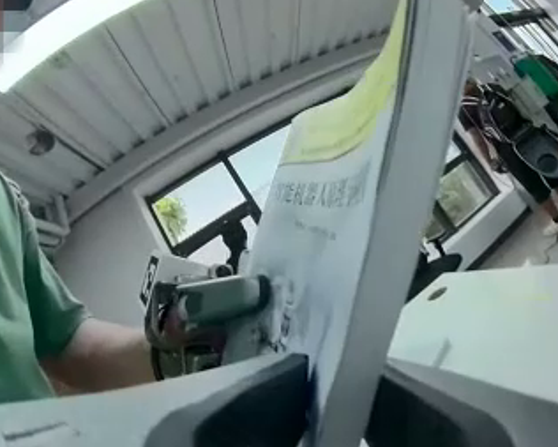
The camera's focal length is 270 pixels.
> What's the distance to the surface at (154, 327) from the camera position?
24.0 centimeters
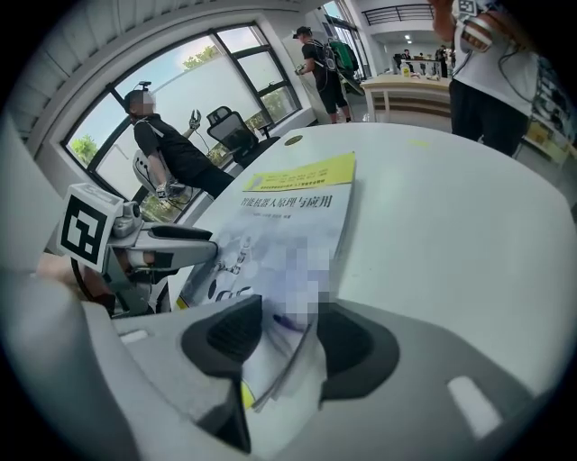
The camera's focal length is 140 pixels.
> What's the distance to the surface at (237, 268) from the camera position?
15.4 centimeters
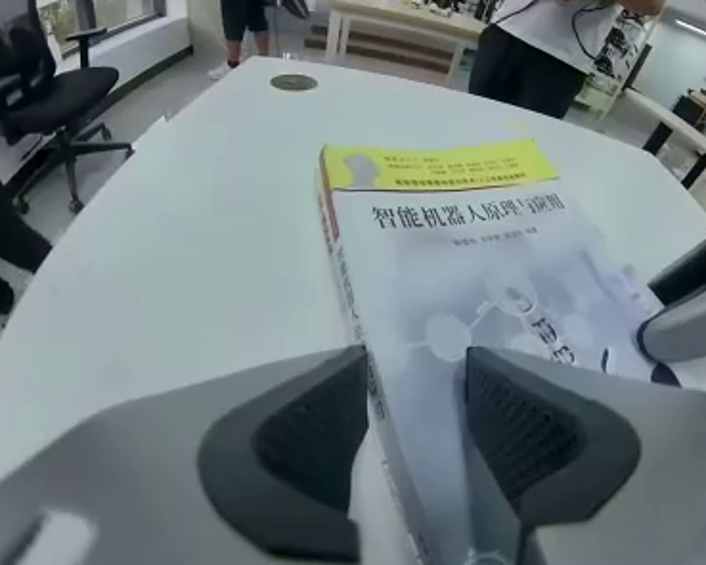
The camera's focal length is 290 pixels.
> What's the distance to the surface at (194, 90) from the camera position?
175.2 centimeters
